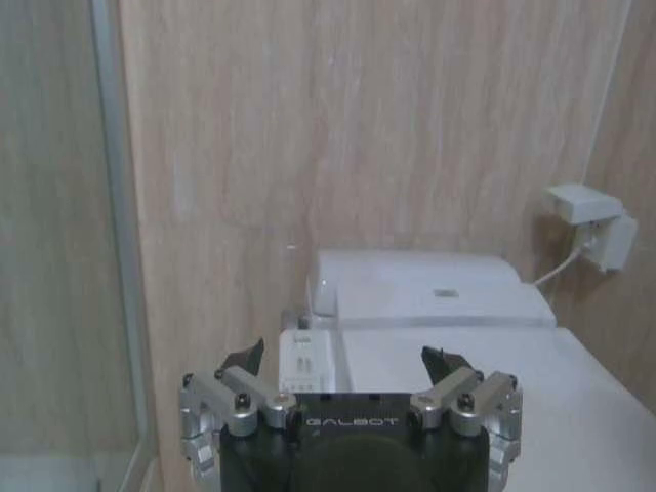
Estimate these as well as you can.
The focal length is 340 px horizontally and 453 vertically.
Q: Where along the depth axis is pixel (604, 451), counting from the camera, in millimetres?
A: 401 millimetres
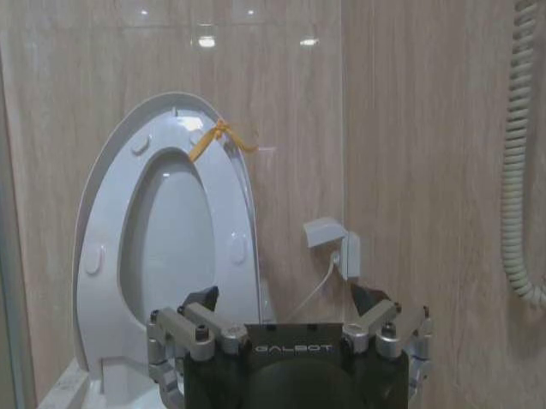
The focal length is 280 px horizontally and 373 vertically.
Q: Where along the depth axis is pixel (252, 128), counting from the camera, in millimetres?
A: 915 millimetres
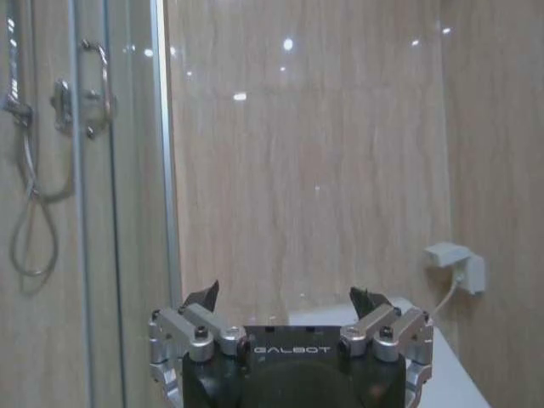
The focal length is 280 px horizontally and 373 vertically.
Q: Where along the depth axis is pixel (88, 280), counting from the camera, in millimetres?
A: 586 millimetres
